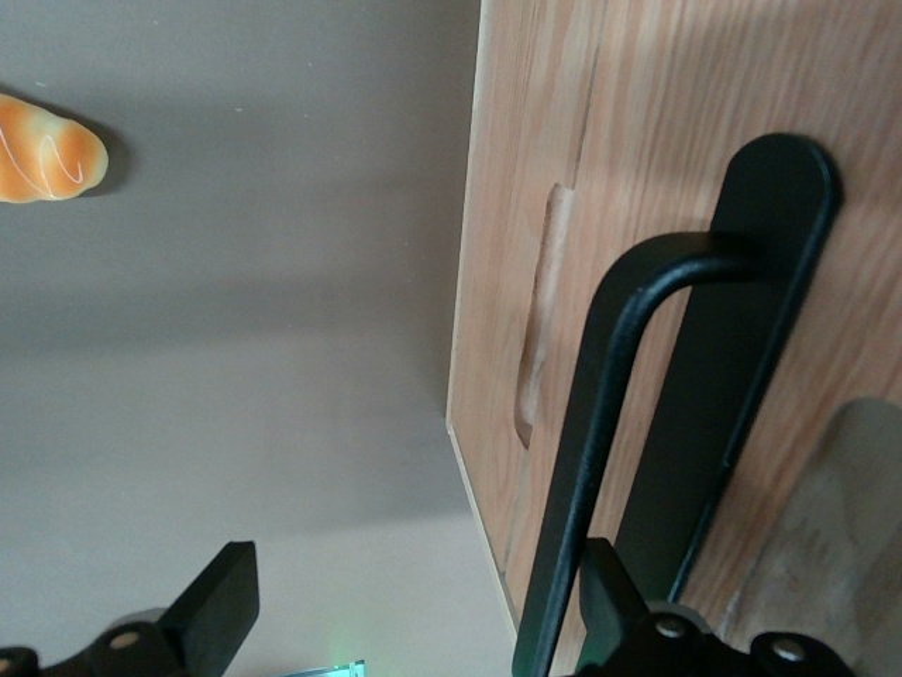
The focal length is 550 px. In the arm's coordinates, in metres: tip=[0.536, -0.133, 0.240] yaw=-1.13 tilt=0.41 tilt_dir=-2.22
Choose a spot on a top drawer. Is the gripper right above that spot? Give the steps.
Top drawer: pixel (663, 127)
Going straight down, the gripper lands at: (362, 248)
Offset right in the image ≈ 0.079 m
Offset up in the image ≈ 0.103 m
Image right, in the arm's axes = (cos(yaw), sin(yaw)) = (cos(-1.13), sin(-1.13)) = (0.427, -0.904)
Image up, in the arm's axes = (-sin(yaw), cos(yaw)) = (0.904, 0.427)
Move = offset right * image right + offset up * image up = 0.079 * (0.427, -0.904) + 0.103 * (0.904, 0.427) = (0.127, -0.027) m
Target = tip + move = (0.536, -0.133) + (0.127, -0.027) = (0.663, -0.160) m
Length of the move = sqrt(0.127^2 + (-0.027)^2) = 0.130 m
Lined up (within 0.02 m)? 0.130 >= 0.02, so no
